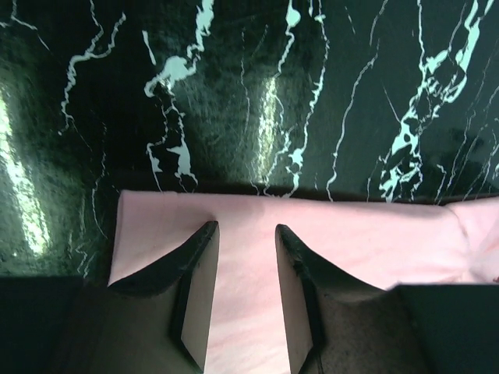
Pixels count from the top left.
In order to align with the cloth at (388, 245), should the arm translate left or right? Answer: right
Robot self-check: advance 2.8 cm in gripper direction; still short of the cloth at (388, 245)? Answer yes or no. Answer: yes
